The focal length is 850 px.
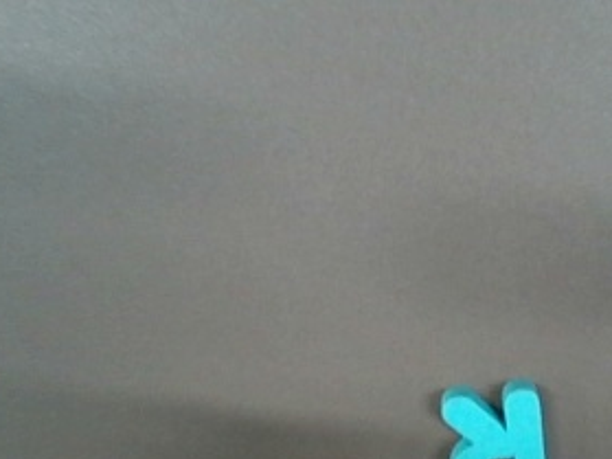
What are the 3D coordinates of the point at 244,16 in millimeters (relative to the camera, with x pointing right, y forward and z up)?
(-14, 211, 50)

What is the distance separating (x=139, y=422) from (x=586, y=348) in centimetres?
12.0

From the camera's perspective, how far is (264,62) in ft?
0.694

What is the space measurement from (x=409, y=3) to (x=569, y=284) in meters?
0.079

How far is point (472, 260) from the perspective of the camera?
212mm

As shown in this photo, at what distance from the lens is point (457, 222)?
211 mm

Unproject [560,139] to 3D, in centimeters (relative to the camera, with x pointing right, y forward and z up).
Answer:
(6.2, 20.5, 2.2)

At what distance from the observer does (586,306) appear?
0.688 feet

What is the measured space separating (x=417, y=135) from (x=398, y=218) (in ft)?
0.069

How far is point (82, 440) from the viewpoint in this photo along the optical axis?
232 mm

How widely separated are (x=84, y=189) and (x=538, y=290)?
4.60 inches

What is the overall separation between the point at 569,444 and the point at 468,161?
7.9cm

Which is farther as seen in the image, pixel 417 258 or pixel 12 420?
pixel 12 420

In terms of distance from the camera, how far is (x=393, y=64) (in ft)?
0.681

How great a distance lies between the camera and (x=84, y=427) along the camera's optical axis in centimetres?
23.1

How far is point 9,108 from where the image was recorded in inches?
8.70

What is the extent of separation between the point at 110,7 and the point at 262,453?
4.63 inches

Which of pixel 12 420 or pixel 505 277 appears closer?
pixel 505 277

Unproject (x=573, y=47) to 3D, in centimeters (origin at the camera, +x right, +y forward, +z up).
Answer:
(6.4, 20.2, 4.3)

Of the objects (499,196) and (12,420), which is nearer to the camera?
(499,196)

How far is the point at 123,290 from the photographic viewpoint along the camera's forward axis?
224 millimetres
